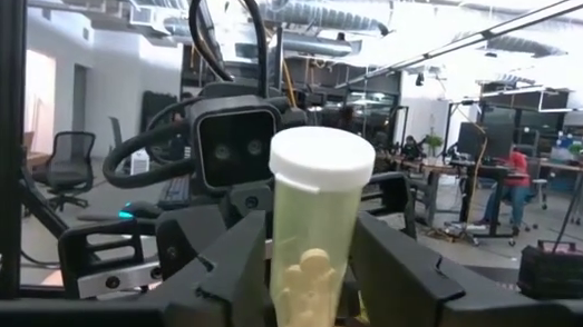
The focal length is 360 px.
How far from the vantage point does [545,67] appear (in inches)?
214.45

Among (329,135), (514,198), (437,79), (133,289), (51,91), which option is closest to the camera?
(329,135)

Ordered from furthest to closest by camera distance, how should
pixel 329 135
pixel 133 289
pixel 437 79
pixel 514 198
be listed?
pixel 437 79
pixel 514 198
pixel 133 289
pixel 329 135

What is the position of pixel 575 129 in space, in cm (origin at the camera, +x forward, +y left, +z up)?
(529.9, -408.2, 48.9)

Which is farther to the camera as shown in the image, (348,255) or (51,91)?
(51,91)

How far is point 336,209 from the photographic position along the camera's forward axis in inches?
3.73

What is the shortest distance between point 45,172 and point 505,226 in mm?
5090

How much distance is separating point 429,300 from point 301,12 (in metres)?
5.030

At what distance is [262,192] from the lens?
0.656 feet

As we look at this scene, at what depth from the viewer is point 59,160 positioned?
3.379m

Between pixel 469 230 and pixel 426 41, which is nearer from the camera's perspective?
pixel 469 230

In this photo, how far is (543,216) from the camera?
196.88 inches

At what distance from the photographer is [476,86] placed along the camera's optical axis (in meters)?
5.514

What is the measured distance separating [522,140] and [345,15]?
10.326 ft

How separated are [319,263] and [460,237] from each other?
15.716 feet

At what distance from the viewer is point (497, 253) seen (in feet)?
12.863

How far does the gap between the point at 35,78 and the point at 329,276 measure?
232.26 inches

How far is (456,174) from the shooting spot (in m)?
4.452

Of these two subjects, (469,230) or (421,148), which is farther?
(421,148)

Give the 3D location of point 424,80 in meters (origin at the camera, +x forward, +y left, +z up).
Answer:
(5.574, -2.017, 1.266)

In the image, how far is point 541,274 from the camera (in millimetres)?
2862

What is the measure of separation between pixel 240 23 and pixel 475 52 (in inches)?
139.68

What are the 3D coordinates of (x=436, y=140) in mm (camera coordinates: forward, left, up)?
(5329, -2104, 332)
